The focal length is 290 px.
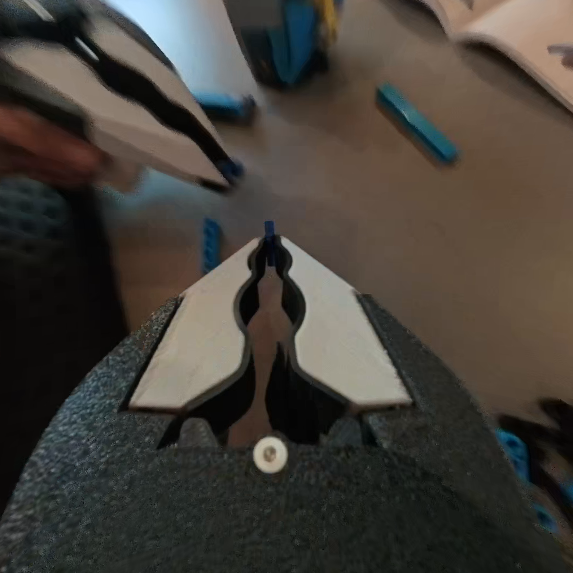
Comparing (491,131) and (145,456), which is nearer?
(145,456)

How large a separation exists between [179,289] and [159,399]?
0.146 meters

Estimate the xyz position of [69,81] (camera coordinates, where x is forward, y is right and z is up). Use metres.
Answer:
(0.118, -0.096, 0.091)

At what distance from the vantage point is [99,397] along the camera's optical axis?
65mm

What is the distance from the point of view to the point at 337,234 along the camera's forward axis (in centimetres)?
18.3

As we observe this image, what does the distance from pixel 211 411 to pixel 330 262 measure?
12.8 cm

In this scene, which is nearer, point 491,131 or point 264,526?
point 264,526

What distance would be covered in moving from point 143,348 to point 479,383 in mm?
151

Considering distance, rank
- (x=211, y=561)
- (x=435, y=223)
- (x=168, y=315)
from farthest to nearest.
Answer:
(x=435, y=223) > (x=168, y=315) > (x=211, y=561)

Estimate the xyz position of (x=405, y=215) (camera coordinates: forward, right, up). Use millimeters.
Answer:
(175, 71, 43)

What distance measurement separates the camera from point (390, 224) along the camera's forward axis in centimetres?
17.6

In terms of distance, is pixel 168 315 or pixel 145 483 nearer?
pixel 145 483

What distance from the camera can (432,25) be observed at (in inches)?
7.93

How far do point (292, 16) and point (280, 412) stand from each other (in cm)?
22.6

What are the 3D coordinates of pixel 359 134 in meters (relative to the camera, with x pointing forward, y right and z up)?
(0.196, 0.050, 0.105)

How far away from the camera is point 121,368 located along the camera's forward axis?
0.071m

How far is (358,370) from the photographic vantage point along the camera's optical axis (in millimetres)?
73

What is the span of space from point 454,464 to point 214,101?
0.253 metres

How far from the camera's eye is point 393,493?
50 millimetres

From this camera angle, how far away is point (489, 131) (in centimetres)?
17.4

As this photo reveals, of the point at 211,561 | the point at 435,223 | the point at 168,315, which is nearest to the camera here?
the point at 211,561

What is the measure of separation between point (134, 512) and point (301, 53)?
240 millimetres

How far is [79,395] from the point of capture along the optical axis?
6.5 centimetres
